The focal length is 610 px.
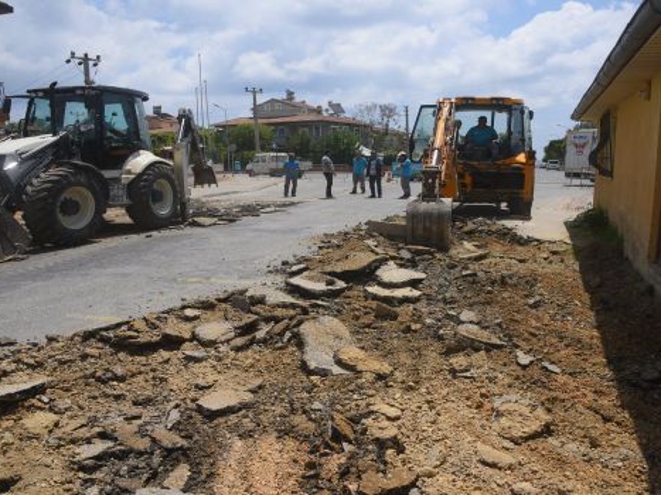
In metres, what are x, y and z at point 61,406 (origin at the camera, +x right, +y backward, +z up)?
(-1.66, -3.86, -0.99)

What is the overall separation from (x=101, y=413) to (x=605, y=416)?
3.11 m

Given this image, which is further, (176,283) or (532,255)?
(532,255)

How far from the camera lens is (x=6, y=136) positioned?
11.8 metres

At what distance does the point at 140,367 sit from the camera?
14.6 ft

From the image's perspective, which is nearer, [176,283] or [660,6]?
[660,6]

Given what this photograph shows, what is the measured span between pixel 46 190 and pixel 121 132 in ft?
8.69

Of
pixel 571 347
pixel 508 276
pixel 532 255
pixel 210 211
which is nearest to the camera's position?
pixel 571 347

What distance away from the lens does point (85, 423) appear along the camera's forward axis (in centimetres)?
365

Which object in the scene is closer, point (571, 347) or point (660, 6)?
point (660, 6)

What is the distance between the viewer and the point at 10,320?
18.4ft

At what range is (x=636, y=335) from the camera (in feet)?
16.6

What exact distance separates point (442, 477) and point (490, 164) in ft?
33.1

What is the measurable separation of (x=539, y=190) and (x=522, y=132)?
13204 millimetres

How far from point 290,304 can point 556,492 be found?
3.16 metres

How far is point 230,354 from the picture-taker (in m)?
4.67

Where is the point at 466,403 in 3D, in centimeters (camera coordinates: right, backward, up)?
(87, -384, -100)

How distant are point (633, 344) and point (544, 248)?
441 cm

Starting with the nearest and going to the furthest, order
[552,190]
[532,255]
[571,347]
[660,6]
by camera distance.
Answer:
[660,6], [571,347], [532,255], [552,190]

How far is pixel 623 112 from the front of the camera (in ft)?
31.3

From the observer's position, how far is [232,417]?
12.1ft

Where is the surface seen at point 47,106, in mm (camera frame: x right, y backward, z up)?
(-4985, -11022, 2487)

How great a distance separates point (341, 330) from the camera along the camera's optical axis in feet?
16.3
